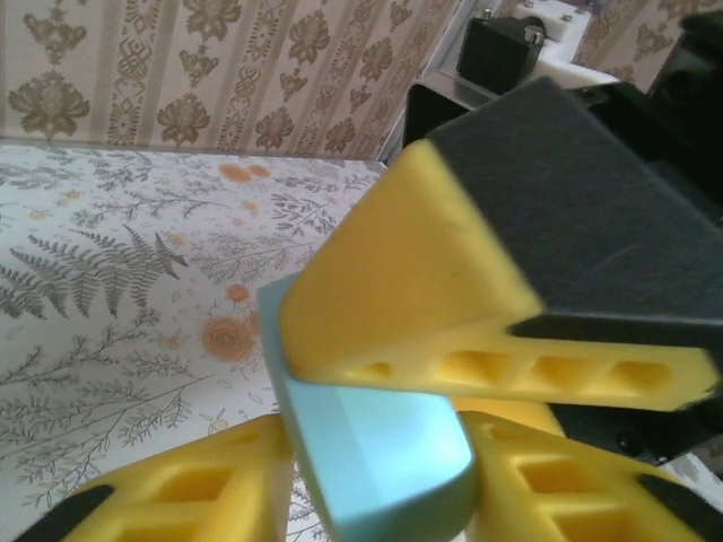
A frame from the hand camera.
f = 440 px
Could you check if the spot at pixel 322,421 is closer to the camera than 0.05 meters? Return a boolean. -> false
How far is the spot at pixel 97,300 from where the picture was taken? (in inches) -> 13.0 inches
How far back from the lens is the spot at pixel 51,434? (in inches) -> 9.9 inches
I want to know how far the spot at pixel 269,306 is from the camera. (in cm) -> 7.8 centimeters
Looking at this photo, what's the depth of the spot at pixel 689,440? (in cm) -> 10.1 centimeters
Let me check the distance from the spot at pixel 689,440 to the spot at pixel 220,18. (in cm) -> 55.7 centimeters
